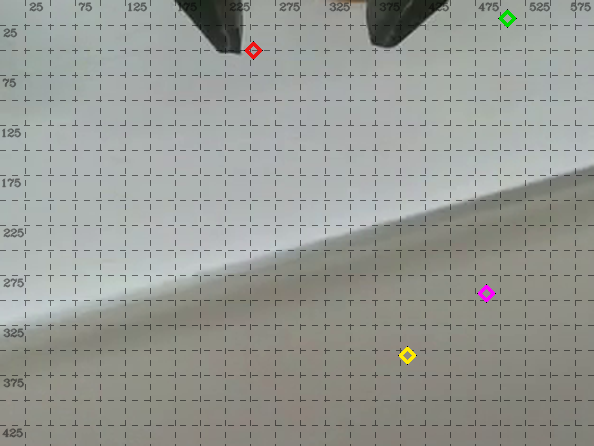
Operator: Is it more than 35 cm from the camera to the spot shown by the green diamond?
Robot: yep
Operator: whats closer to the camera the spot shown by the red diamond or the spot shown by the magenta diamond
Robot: The spot shown by the red diamond and the spot shown by the magenta diamond differ in depth, and the closer of them is the spot shown by the red diamond.
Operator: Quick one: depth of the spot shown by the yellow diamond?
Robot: The range from the camera to the spot shown by the yellow diamond is 53 cm.
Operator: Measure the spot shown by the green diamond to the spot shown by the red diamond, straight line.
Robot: A string stretched from the spot shown by the green diamond to the spot shown by the red diamond would measure 18 cm.
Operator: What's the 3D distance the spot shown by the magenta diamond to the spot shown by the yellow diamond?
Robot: Between the spot shown by the magenta diamond and the spot shown by the yellow diamond, the distance is 8 cm.
